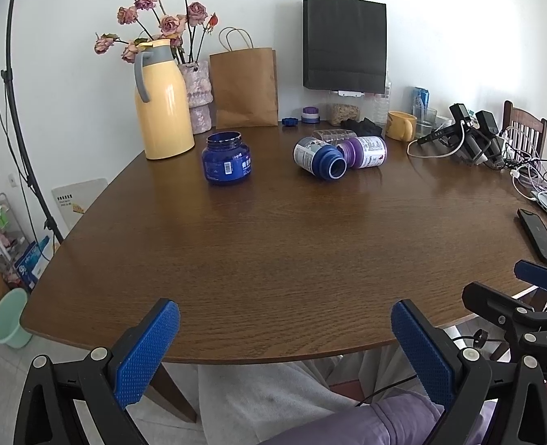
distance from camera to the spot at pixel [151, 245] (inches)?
The depth is 12.4 in.
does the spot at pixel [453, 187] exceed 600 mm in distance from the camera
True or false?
False
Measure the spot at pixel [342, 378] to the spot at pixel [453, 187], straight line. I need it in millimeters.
It comes to 444 mm.
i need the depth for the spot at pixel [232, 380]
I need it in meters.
That's 0.301 m.
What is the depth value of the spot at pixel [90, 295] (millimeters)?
Somewhere near 242 mm.
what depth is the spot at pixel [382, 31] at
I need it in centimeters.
Around 55.1 cm.
